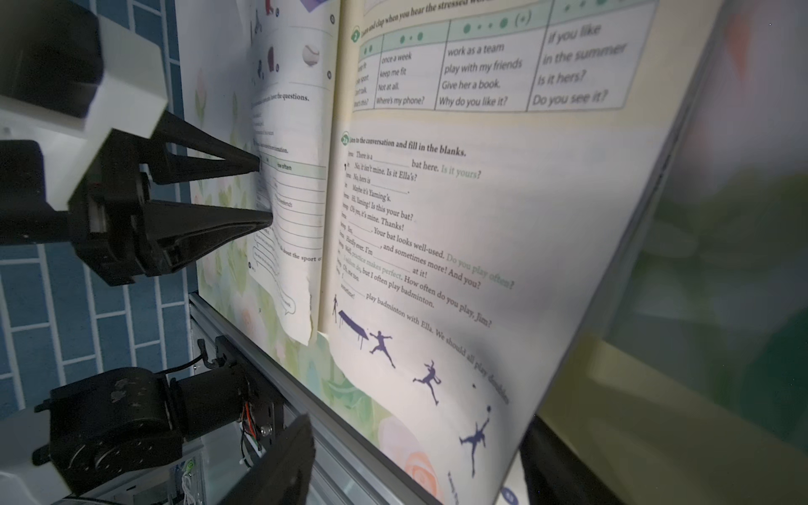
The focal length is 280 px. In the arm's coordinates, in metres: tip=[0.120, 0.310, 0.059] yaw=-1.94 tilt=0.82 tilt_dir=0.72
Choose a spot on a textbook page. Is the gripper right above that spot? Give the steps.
Textbook page: pixel (517, 104)
Spot straight below the gripper: (469, 375)
Error right in the picture ≈ 0.017 m
Error up in the picture ≈ 0.100 m
Picture right, in the arm's axes = (cos(yaw), sin(yaw)) = (cos(-1.94), sin(-1.94)) = (-0.361, -0.933)
Picture up, in the arm's axes = (-sin(yaw), cos(yaw)) = (0.933, -0.361)
Move = error right × picture right + error up × picture up = 0.017 × (-0.361, -0.933) + 0.100 × (0.933, -0.361) = (0.087, -0.052) m
Goal = tip + move = (0.120, 0.310) + (0.087, -0.052) = (0.207, 0.258) m
Length of the move = √(0.087² + (-0.052)²) = 0.101 m
Lined up (within 0.02 m)? 0.101 ≥ 0.02, so no
